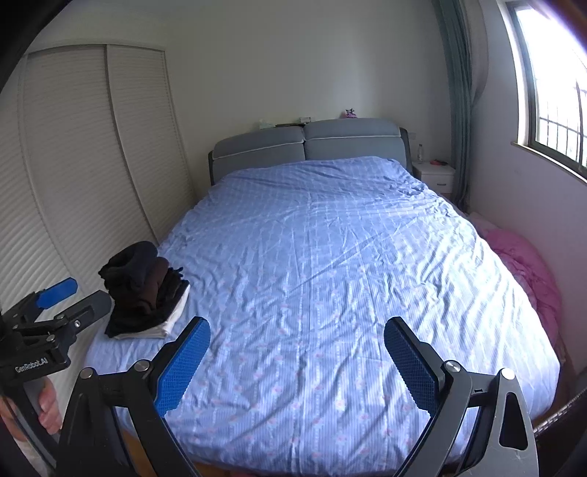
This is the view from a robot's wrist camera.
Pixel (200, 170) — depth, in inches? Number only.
91.8
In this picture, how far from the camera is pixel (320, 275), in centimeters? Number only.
74.1
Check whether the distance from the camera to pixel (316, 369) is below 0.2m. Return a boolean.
False
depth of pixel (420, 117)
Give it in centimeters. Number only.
173.8
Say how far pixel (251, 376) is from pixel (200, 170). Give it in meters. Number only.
2.443
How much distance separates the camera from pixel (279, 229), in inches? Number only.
40.3
